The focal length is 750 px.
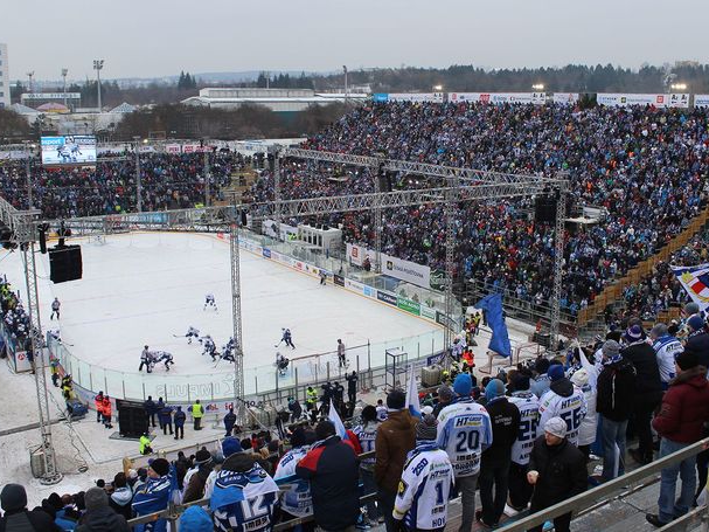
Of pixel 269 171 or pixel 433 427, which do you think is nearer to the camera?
pixel 433 427

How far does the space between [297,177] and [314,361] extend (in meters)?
37.1

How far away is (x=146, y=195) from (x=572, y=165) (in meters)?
37.8

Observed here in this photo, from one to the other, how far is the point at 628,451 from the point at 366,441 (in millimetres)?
3251

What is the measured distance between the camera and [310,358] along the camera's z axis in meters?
24.2

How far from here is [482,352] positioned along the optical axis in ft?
93.1

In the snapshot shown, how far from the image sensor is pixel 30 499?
56.7ft

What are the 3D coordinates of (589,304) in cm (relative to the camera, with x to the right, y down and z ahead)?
(932, 153, 2948)

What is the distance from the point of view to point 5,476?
18.7 m

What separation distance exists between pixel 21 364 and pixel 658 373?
23718 millimetres

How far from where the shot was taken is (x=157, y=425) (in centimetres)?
2206

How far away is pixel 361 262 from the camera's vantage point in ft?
137

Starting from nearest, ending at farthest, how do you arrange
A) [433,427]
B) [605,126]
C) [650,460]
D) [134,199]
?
[433,427] → [650,460] → [605,126] → [134,199]

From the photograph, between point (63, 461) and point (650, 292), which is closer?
point (63, 461)

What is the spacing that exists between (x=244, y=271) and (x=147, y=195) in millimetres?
26614

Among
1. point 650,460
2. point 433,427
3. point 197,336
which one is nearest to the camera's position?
point 433,427

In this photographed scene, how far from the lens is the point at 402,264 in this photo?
3796cm

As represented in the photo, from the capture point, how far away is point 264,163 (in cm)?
7012

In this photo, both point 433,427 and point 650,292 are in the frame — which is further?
point 650,292

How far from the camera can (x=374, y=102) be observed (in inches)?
2642

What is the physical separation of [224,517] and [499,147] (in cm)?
4346

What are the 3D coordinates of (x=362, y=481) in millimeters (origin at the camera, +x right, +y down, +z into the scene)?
(85, 2213, 7691)

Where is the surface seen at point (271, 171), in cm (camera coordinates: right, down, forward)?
(-721, -823, 6515)
